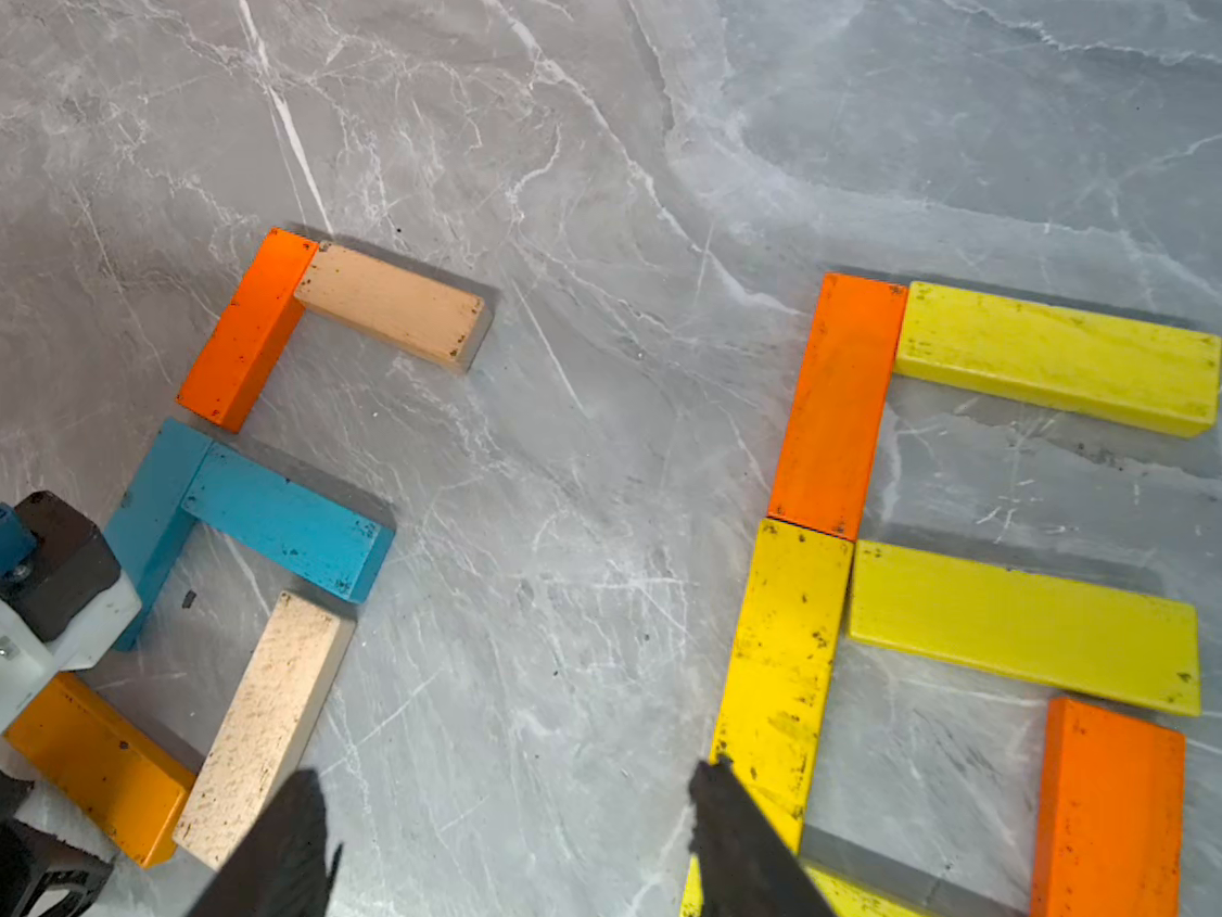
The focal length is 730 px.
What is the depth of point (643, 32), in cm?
34.8
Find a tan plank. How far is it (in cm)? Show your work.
Location: (277, 703)
Edges: (224, 718), (301, 753)
Span in the image = √((301 − 224)² + (753 − 718)²) = 85 px
Actual span ≈ 3.2 cm
Distance = focal length × actual span ÷ span in the image = 730 × 3.2 ÷ 85 = 27.5 cm
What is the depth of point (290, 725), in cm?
26.8
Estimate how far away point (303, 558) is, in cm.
28.8
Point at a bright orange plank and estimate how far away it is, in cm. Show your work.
Location: (263, 315)
Edges: (205, 418), (302, 238)
Span in the image = √((302 − 205)² + (418 − 238)²) = 204 px
Actual span ≈ 8.8 cm
Distance = focal length × actual span ÷ span in the image = 730 × 8.8 ÷ 204 = 31.5 cm
